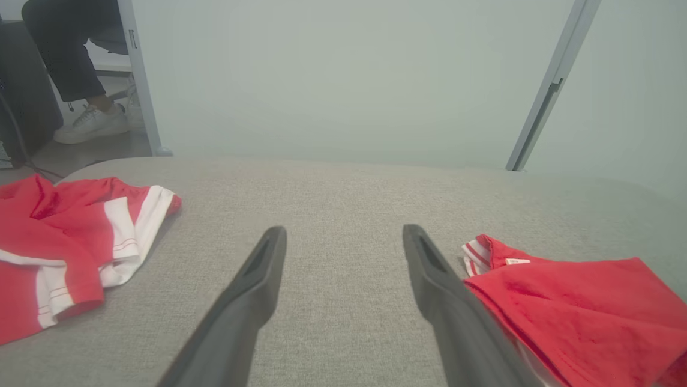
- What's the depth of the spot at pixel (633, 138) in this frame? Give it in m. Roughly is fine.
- Depth: 0.87 metres.
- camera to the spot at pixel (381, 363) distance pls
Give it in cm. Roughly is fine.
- I'd estimate 20 centimetres.
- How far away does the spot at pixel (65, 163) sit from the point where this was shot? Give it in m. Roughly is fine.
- Around 1.26 metres.
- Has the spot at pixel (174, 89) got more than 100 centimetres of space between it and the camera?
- No.
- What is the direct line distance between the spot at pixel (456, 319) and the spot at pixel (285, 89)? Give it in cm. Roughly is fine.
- Somewhere around 73 centimetres.
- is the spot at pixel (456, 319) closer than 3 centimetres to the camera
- No.
